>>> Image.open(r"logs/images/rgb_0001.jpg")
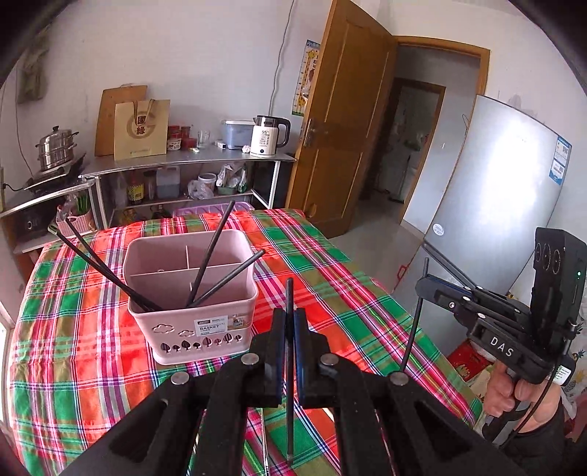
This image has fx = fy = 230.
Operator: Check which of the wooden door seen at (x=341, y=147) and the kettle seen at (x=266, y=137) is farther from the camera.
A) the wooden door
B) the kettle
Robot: A
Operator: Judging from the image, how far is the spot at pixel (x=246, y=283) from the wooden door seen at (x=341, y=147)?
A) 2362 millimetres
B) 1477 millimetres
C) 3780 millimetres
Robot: B
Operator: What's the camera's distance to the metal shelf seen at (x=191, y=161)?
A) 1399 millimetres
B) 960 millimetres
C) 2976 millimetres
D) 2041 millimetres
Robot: B
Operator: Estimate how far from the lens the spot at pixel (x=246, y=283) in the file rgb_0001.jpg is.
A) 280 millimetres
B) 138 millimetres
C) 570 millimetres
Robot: A
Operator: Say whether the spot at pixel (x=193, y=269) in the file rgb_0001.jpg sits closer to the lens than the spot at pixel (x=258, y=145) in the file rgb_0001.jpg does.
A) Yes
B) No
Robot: A
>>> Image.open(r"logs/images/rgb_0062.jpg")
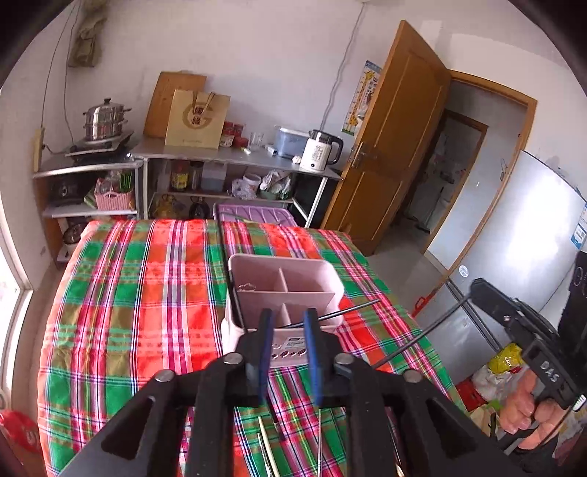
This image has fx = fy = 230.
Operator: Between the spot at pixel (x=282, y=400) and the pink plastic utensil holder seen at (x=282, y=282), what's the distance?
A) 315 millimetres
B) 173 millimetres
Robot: B
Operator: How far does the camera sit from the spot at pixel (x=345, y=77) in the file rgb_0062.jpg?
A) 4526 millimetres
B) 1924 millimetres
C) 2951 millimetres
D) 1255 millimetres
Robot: D
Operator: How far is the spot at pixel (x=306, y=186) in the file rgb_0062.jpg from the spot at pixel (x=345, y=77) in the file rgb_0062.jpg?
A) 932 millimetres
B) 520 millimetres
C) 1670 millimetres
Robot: A
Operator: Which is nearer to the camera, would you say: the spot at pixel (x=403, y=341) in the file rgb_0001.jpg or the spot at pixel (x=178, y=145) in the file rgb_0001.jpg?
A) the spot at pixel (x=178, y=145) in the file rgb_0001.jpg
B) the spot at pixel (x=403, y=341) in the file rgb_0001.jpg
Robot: B
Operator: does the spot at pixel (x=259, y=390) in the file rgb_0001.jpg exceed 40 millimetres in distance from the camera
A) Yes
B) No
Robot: A
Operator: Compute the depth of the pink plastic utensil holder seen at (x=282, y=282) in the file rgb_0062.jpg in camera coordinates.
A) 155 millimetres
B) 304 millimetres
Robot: B
